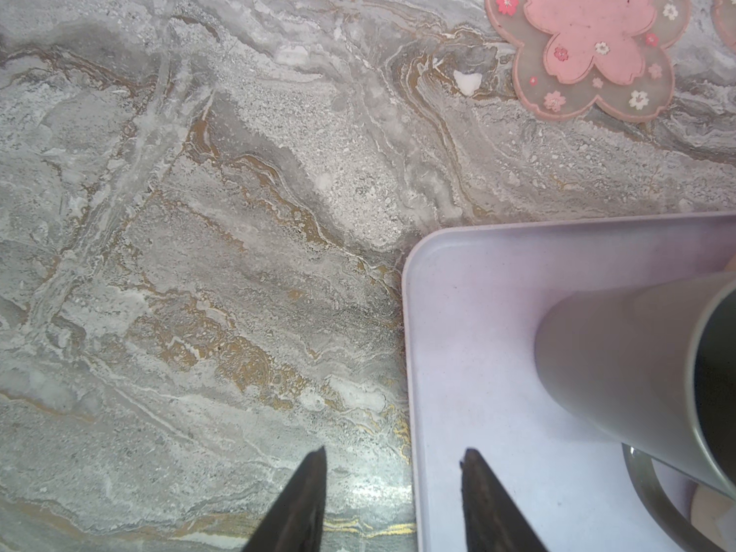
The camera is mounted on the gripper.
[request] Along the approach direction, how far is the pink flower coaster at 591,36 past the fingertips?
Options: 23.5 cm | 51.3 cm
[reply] 23.5 cm
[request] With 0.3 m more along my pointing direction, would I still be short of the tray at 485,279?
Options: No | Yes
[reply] No
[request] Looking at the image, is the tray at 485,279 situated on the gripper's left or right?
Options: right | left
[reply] right
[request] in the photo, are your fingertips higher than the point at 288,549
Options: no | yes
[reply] yes
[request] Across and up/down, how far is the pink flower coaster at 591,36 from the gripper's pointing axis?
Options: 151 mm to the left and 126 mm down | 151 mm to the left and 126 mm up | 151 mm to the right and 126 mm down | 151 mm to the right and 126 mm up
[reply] 151 mm to the right and 126 mm up
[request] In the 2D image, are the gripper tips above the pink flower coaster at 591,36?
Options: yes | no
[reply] no
